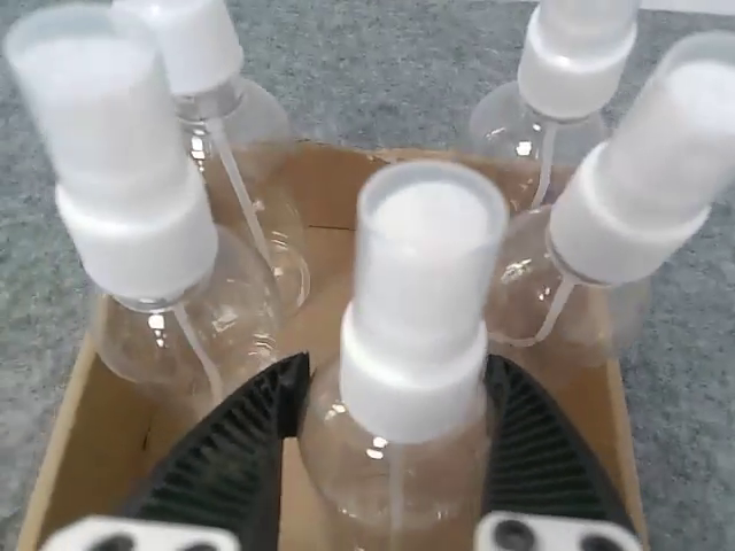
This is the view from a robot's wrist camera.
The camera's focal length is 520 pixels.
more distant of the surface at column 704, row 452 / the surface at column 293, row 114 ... The surface at column 293, row 114.
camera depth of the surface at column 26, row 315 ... 205 millimetres.
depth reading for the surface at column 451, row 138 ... 269 millimetres.
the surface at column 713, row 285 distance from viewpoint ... 217 millimetres.
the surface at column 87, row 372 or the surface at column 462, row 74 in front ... The surface at column 87, row 372.
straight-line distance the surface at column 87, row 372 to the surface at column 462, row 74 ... 241 millimetres.
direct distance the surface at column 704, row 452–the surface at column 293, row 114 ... 237 millimetres.
